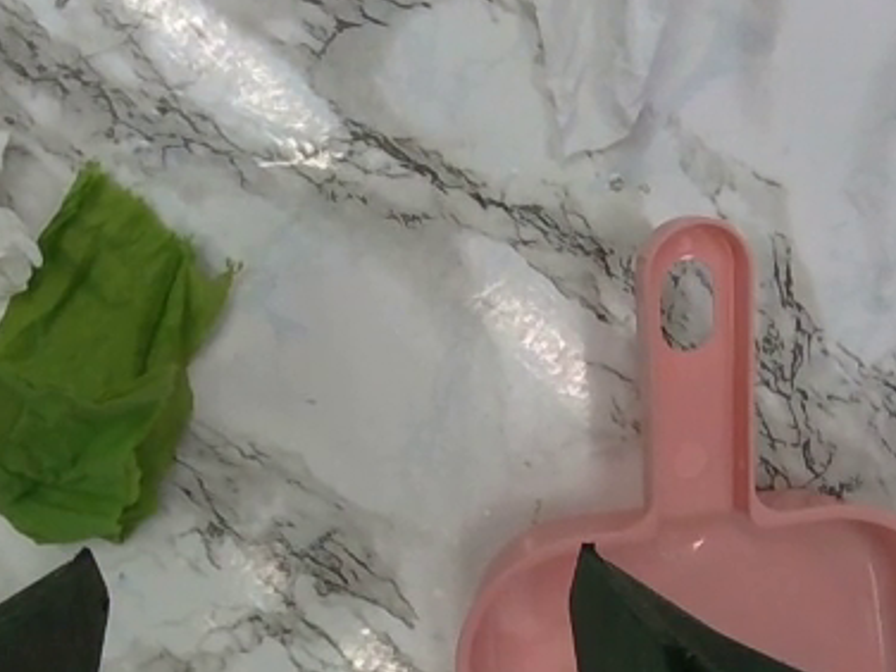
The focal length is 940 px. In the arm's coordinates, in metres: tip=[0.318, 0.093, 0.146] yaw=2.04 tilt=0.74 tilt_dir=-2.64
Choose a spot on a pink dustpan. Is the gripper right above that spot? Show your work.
Pink dustpan: pixel (830, 587)
Going straight down, the gripper lands at: (364, 472)
Offset right in the picture ~ 0.139 m
Offset up in the picture ~ -0.036 m
Picture right, in the arm's axes = (cos(yaw), sin(yaw)) = (cos(2.04), sin(2.04)) = (-0.452, 0.892)
Picture up, in the arm's axes = (-sin(yaw), cos(yaw)) = (-0.892, -0.452)
Move = offset right * picture right + offset up * picture up = 0.139 * (-0.452, 0.892) + (-0.036) * (-0.892, -0.452) = (-0.031, 0.140) m
New position = tip + move = (0.318, 0.093) + (-0.031, 0.140) = (0.287, 0.233) m
Length of the move = sqrt((-0.031)**2 + 0.140**2) = 0.143 m
Lined up (within 0.02 m)? 0.143 >= 0.02, so no
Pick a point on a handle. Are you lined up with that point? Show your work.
Handle: pixel (697, 392)
Going straight down, the gripper lands at: (364, 472)
Offset right in the picture ~ 0.087 m
Offset up in the picture ~ 0.024 m
Picture right, in the arm's axes = (cos(yaw), sin(yaw)) = (cos(2.04), sin(2.04)) = (-0.452, 0.892)
Picture up, in the arm's axes = (-sin(yaw), cos(yaw)) = (-0.892, -0.452)
Move = offset right * picture right + offset up * picture up = 0.087 * (-0.452, 0.892) + 0.024 * (-0.892, -0.452) = (-0.061, 0.067) m
New position = tip + move = (0.318, 0.093) + (-0.061, 0.067) = (0.257, 0.160) m
Length of the move = sqrt((-0.061)**2 + 0.067**2) = 0.091 m
Lined up (within 0.02 m)? 0.091 >= 0.02, so no
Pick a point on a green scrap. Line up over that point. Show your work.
Green scrap: pixel (72, 408)
Going straight down, the gripper lands at: (364, 472)
Offset right in the picture ~ -0.071 m
Offset up in the picture ~ 0.023 m
Picture right, in the arm's axes = (cos(yaw), sin(yaw)) = (cos(2.04), sin(2.04)) = (-0.452, 0.892)
Picture up, in the arm's axes = (-sin(yaw), cos(yaw)) = (-0.892, -0.452)
Move = offset right * picture right + offset up * picture up = -0.071 * (-0.452, 0.892) + 0.023 * (-0.892, -0.452) = (0.012, -0.074) m
New position = tip + move = (0.318, 0.093) + (0.012, -0.074) = (0.330, 0.019) m
Length of the move = sqrt(0.012**2 + (-0.074)**2) = 0.075 m
Already lined up (within 0.02 m)? 0.075 >= 0.02, so no
